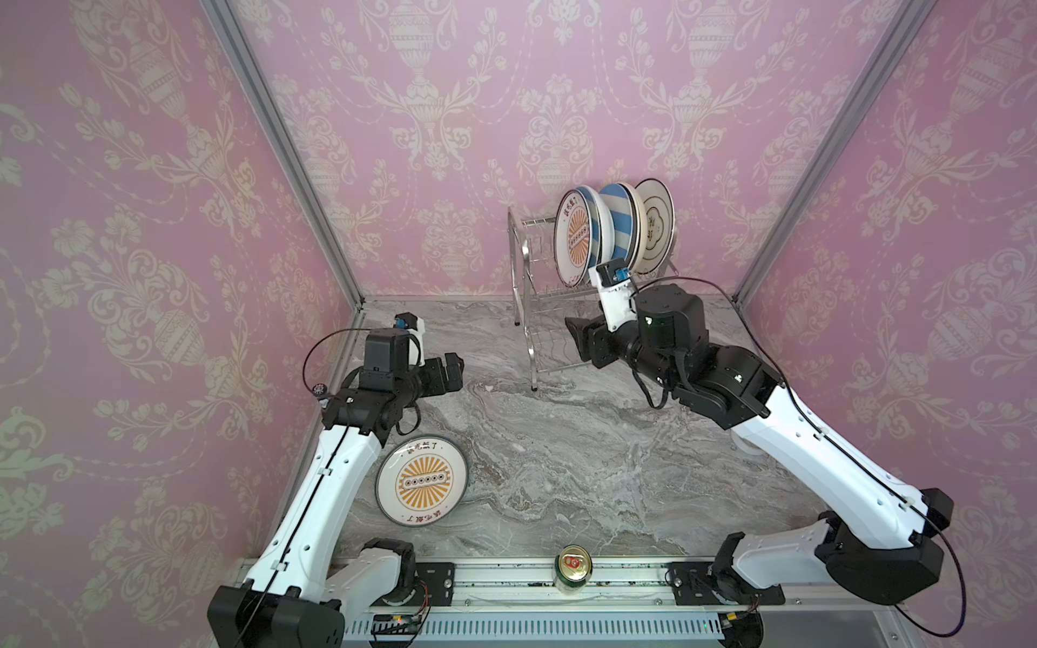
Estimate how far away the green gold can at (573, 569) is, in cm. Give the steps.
Real span ≈ 6.7 cm
Edge pixels: (553, 569), (593, 569)
Span in the image = 593 - 553 = 40 px
Focal length ≈ 400 px
Depth = focal length * real span / span in the image = 400 * 6.7 / 40 = 67.0 cm
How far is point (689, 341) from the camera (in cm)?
43.4
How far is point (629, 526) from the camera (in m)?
0.822
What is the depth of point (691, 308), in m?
0.425
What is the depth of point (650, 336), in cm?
45.9
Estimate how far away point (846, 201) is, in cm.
87.4
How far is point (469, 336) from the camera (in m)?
1.151
